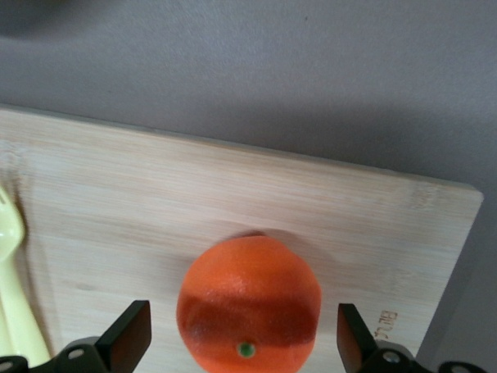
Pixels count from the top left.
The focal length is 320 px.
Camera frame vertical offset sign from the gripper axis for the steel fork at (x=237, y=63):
steel fork not visible
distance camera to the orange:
0.143 m
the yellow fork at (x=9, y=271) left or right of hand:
left
